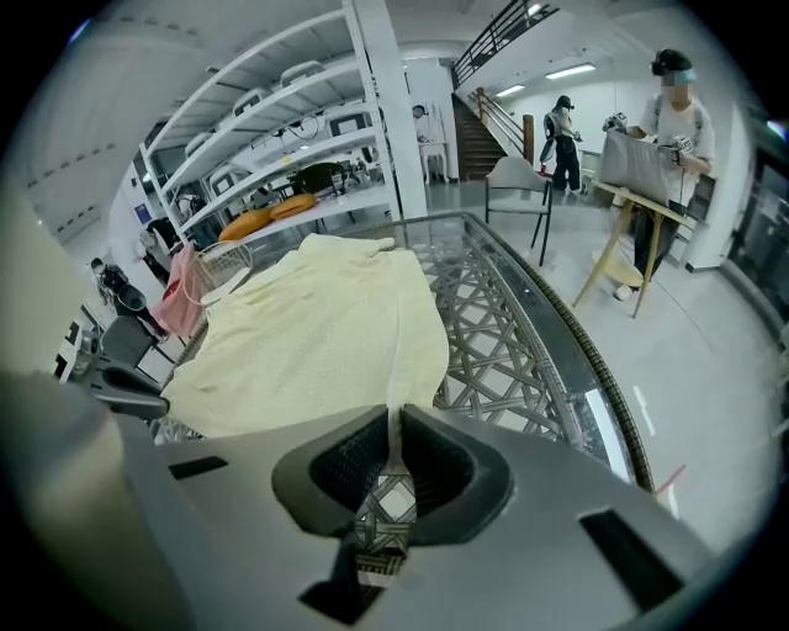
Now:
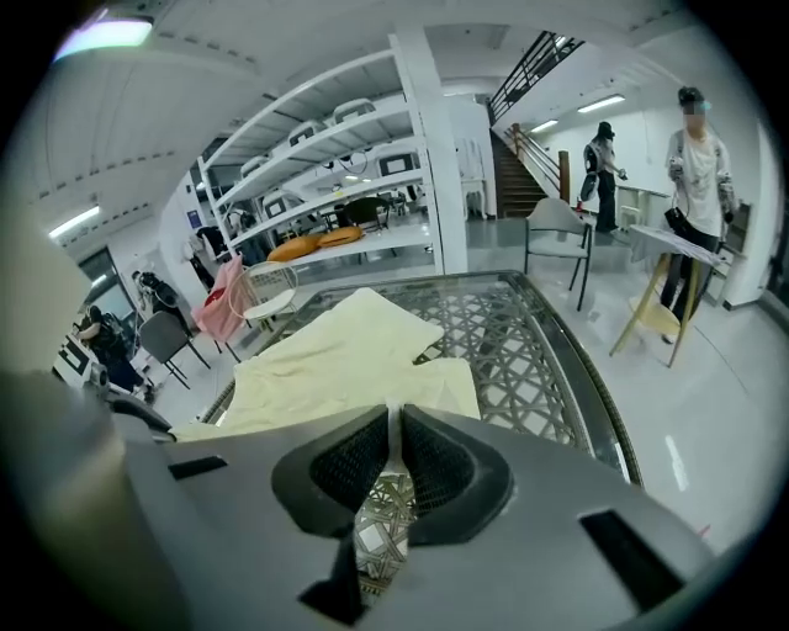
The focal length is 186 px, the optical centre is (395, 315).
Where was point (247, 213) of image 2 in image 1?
[196, 198]
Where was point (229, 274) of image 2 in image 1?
[183, 262]
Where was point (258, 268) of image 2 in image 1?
[211, 251]
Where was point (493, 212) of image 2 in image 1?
[455, 175]
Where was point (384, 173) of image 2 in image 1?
[334, 134]
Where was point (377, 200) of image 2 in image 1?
[333, 166]
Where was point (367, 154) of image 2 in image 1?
[318, 118]
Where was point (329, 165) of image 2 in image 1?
[278, 133]
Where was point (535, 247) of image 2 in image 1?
[496, 204]
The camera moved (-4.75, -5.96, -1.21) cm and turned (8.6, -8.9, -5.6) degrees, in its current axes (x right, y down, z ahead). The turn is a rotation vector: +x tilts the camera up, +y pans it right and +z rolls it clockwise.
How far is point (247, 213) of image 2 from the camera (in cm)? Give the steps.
Same point in image 1: (196, 198)
Lens distortion: too large to triangulate
Depth by eye ~ 303.9 cm
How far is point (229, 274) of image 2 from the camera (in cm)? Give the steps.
Same point in image 1: (183, 262)
Lens distortion: too large to triangulate
Depth by eye ~ 152.1 cm
